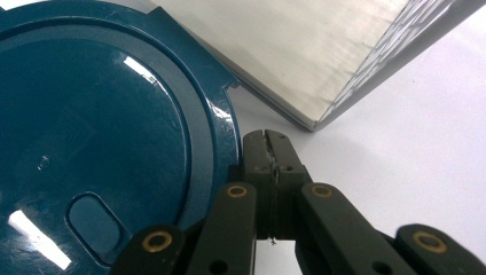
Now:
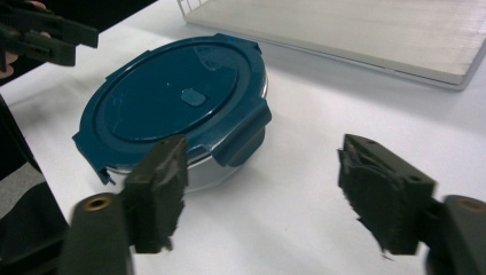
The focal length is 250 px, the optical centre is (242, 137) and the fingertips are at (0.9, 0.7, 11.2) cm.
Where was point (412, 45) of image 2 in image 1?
[285, 47]
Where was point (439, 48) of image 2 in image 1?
[312, 62]
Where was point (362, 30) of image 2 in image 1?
out of view
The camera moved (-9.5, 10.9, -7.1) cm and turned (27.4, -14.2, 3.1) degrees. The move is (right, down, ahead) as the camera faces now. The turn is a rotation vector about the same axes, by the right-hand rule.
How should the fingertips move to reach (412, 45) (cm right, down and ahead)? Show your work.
Same point in image 1: (285, 47)
Lens distortion: small
With the camera's turn undone = (285, 47) rotated by (-27.4, 14.2, -3.1) degrees = (348, 165)
Shift in y = 165 - 45 = 120 px
Pixels from centre = 165 - 137 = 28 px
Depth = (focal length · move down - pixels from centre · move ahead) / shift = (250 · 10.9 - 28 · (-7.1)) / 120 = (2725 - (-198.8)) / 120 = 2923.8 / 120 = 24.4 cm
Right of the camera ≈ 16.8 cm
Down from the camera ≈ -9.0 cm
From the fingertips = (right, down, depth) - fingertips = (16.8, -9.0, 24.4) - (0.9, 0.7, 11.2) = (15.9, -9.7, 13.2) cm
Between the fingers? no
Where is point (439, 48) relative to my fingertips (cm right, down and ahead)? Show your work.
Same point in image 1: (312, 62)
Lens distortion: small
With the camera's turn undone = (312, 62) rotated by (-27.4, 14.2, -3.1) degrees = (382, 178)
Shift in y = 178 - 48 = 130 px
Pixels from centre = 178 - 137 = 41 px
Depth = (focal length · move down - pixels from centre · move ahead) / shift = (250 · 10.9 - 41 · (-7.1)) / 130 = (2725 - (-291.1)) / 130 = 3016.1 / 130 = 23.2 cm
Right of the camera ≈ 18.5 cm
Down from the camera ≈ -8.3 cm
From the fingertips = (right, down, depth) - fingertips = (18.5, -8.3, 23.2) - (0.9, 0.7, 11.2) = (17.6, -9.0, 12.0) cm
Between the fingers? no
